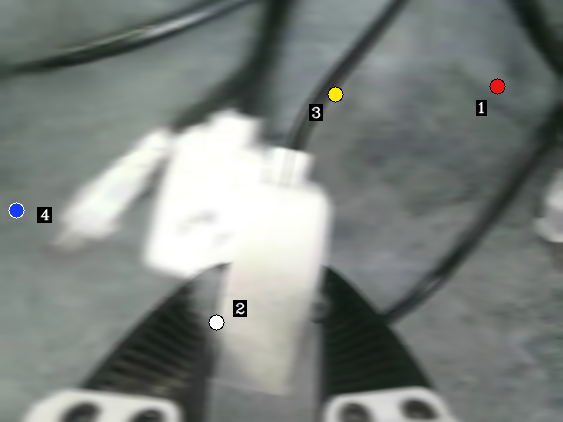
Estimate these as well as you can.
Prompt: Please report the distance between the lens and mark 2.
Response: Depth: 10.6 centimetres.

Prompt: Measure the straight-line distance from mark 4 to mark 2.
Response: Estimated: 9.4 centimetres.

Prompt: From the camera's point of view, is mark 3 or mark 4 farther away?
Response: It's mark 4.

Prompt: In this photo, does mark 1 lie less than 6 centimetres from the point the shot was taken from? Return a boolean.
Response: false

